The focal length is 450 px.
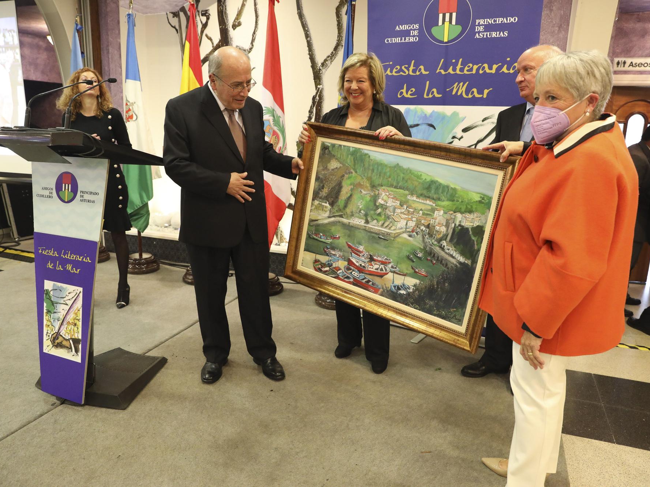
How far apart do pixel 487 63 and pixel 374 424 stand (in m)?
2.40

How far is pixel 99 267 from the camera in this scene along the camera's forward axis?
463cm

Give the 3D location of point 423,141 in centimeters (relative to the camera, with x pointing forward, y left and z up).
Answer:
(218, -47, 49)

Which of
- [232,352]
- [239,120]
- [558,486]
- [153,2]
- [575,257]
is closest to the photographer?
[575,257]

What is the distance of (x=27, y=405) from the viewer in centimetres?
234

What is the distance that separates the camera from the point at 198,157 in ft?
7.48

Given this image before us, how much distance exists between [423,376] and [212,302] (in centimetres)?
132

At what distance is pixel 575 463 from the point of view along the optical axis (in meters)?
2.04

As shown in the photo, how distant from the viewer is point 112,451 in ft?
6.59

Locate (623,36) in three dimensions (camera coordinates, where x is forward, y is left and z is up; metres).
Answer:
(4.80, -3.14, 2.18)

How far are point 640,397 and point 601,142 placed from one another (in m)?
2.08

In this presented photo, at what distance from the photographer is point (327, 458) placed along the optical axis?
2.00m

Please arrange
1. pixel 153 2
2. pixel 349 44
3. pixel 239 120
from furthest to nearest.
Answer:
pixel 153 2
pixel 349 44
pixel 239 120

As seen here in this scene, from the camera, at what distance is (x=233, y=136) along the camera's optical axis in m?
2.37

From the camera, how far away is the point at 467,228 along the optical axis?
2173 millimetres

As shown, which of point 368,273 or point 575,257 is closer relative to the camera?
point 575,257

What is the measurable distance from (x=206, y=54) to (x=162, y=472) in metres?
4.15

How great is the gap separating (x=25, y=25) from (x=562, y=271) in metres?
6.42

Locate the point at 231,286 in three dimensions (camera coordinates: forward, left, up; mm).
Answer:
(4197, 866, -401)

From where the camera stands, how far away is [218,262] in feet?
8.08

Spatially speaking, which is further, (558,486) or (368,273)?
(368,273)

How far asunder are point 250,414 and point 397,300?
3.14 ft

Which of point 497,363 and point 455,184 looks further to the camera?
point 497,363
